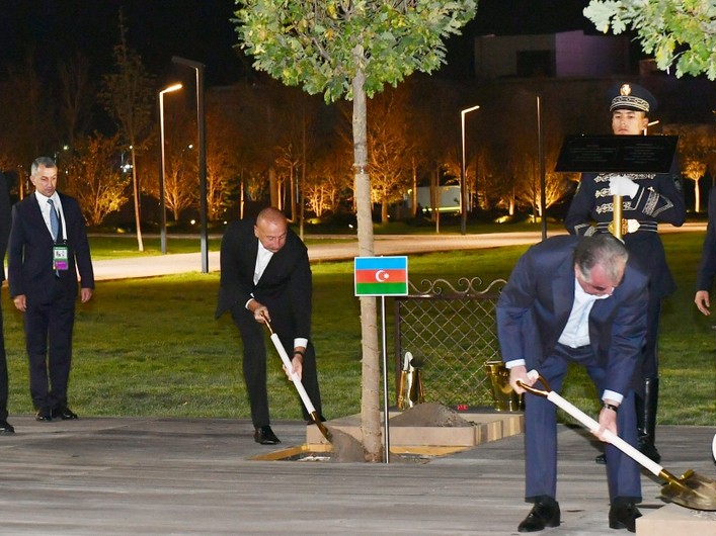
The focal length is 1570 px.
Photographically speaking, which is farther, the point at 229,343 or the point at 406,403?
the point at 229,343

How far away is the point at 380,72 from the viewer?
969 centimetres

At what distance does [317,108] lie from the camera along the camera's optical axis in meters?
78.9

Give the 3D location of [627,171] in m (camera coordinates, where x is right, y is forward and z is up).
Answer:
(1.51, 8.77, 0.54)

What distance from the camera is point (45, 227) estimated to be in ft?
39.5

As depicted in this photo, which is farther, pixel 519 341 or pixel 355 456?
pixel 355 456

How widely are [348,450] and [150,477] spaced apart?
155 cm

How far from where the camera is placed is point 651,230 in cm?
933

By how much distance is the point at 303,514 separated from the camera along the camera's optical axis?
297 inches

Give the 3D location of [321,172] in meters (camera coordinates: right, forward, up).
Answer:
(-1.78, 76.97, 4.68)

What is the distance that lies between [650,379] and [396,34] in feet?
8.54

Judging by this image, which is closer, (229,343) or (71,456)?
(71,456)

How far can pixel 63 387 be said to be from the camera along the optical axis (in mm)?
12059

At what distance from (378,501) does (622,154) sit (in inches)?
96.5

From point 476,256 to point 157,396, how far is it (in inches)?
1148

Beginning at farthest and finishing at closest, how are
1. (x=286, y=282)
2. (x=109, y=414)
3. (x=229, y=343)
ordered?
(x=229, y=343) → (x=109, y=414) → (x=286, y=282)

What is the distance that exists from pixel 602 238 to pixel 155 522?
98.7 inches

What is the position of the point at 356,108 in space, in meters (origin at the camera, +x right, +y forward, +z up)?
(-0.01, 9.86, 1.00)

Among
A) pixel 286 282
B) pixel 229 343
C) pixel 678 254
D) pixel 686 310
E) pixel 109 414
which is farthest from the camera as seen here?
pixel 678 254

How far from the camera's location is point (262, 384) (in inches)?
416

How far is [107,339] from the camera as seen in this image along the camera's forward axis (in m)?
20.2

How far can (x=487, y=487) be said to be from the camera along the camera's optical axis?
27.3 ft

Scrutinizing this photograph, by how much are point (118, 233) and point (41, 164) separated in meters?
60.4
